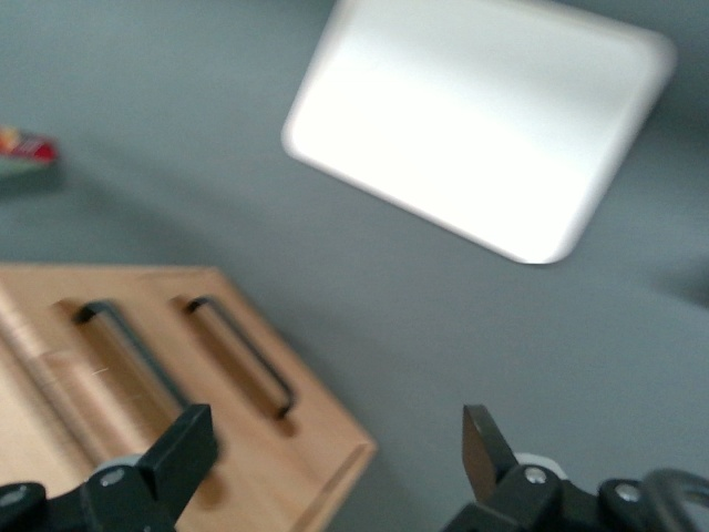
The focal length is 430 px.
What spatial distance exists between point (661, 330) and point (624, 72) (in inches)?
11.10

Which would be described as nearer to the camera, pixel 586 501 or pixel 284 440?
pixel 586 501

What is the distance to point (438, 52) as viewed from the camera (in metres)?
0.518

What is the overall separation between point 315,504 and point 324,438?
9.7cm

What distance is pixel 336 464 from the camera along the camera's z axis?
44.8cm

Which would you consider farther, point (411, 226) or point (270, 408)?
point (411, 226)

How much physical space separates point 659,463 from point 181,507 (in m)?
0.522

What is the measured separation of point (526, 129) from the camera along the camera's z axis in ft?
1.608

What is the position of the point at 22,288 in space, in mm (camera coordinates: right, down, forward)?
(-270, 18, 339)

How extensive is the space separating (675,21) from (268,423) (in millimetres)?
590

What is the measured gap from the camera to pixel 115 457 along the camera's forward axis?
11.38 inches

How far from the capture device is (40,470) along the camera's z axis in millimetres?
281

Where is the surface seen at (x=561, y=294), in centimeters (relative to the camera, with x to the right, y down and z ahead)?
(22.8, 3.1, 48.2)

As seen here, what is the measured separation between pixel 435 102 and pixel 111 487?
516 mm

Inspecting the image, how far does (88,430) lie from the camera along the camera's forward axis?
28.9 cm

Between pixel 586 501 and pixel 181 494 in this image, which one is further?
pixel 181 494

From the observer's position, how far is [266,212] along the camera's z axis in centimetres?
59.0

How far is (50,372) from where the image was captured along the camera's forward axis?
300mm

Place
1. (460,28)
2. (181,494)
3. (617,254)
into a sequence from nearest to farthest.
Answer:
(181,494)
(617,254)
(460,28)

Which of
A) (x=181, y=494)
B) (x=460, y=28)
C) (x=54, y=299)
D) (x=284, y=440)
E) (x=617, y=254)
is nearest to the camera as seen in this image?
(x=181, y=494)

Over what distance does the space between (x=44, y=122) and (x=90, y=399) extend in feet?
2.027

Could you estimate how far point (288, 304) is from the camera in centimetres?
58.4

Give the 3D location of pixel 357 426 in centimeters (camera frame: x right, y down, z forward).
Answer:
(-0.3, 20.8, 55.5)
